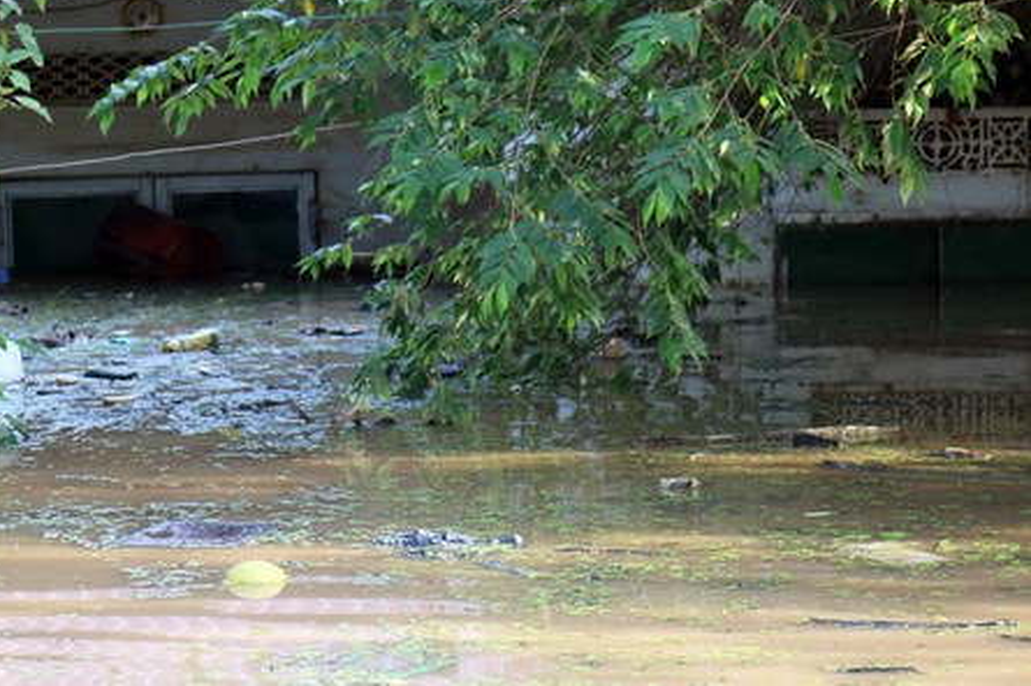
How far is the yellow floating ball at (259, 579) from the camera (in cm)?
936.5
